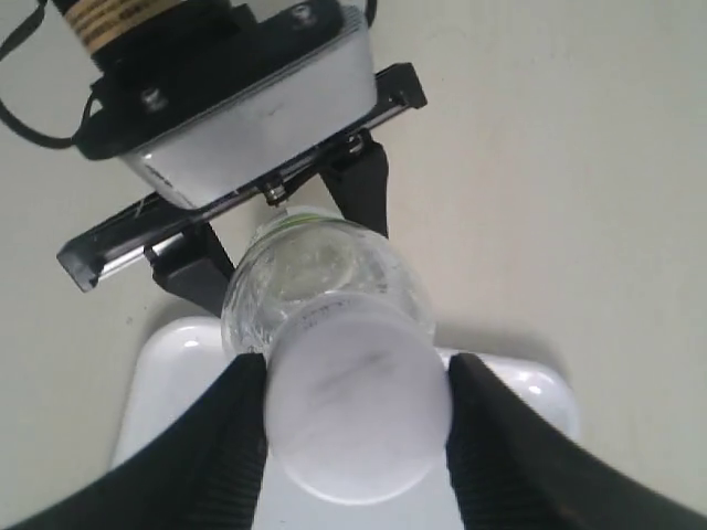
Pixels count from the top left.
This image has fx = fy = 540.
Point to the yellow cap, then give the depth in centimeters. Can't see any yellow cap
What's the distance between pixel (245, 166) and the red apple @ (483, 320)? Can't see any red apple
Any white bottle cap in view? Yep
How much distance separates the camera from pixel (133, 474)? 7.1 centimeters
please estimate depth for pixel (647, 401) 34.9 centimeters
